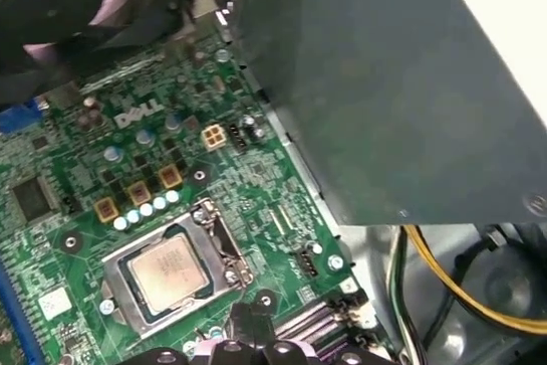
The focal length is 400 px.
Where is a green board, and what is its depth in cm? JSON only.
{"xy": [253, 184], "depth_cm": 22.0}
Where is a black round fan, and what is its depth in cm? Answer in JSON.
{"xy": [8, 1], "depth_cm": 11.2}
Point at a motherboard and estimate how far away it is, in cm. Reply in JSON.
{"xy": [92, 230], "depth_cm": 20.7}
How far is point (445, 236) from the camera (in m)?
0.236
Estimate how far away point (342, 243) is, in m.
0.229
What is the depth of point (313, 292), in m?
0.213
